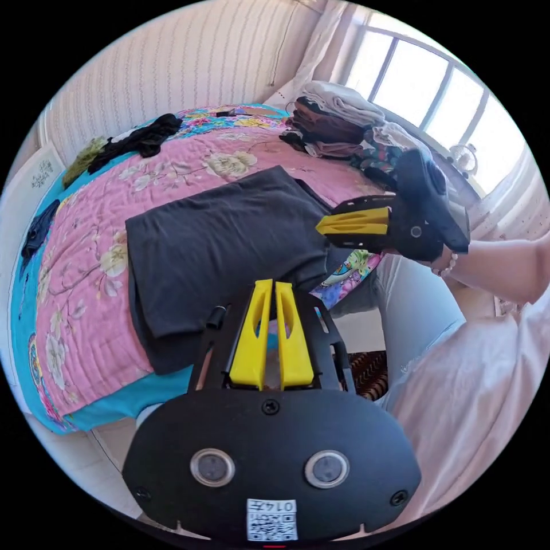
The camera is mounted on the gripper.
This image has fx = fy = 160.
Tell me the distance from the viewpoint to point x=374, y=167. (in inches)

17.2 in.

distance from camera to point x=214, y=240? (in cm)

24.9 cm.

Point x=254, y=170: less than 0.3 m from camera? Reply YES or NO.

NO.

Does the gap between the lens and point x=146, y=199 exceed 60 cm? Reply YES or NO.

NO.

